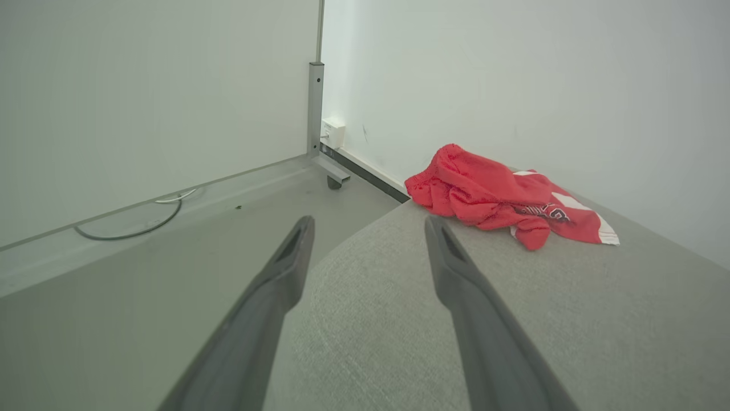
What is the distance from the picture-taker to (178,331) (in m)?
0.499

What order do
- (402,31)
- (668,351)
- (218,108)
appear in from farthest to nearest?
(402,31) → (218,108) → (668,351)

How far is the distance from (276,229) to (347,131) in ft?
1.521

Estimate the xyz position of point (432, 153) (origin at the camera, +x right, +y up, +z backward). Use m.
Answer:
(0.199, 0.189, -0.817)

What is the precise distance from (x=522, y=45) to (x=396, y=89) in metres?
0.342

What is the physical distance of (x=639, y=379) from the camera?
210mm

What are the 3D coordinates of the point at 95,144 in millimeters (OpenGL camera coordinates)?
(-531, 145, -520)

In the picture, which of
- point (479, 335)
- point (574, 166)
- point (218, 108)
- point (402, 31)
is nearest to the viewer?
point (479, 335)

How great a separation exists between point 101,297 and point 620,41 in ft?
3.629

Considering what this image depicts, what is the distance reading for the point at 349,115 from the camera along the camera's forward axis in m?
0.983

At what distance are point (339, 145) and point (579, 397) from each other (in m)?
0.980

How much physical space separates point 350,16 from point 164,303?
92.3 centimetres

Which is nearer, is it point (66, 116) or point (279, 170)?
point (66, 116)

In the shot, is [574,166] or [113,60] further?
[574,166]

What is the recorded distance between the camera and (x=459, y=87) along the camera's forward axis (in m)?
0.703

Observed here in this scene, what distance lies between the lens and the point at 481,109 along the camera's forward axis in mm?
688

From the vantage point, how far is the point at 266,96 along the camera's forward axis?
75.4 cm

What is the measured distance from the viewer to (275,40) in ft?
2.277

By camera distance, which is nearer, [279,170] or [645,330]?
[645,330]

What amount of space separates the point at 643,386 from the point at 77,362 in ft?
2.411

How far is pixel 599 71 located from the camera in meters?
0.517

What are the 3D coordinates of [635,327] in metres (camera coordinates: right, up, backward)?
(0.254, -0.104, -0.246)

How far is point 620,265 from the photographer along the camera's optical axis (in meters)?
0.313
